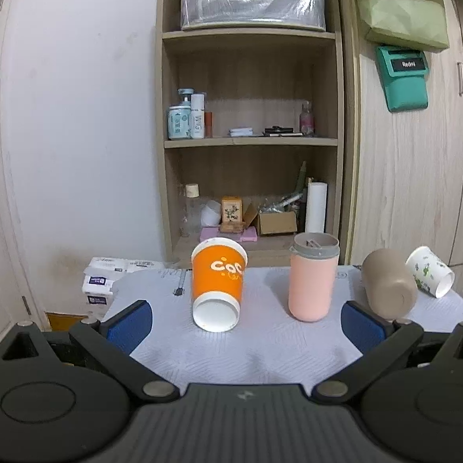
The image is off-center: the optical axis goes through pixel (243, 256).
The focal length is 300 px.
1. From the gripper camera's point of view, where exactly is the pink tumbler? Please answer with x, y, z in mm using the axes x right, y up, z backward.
84, -20, -339
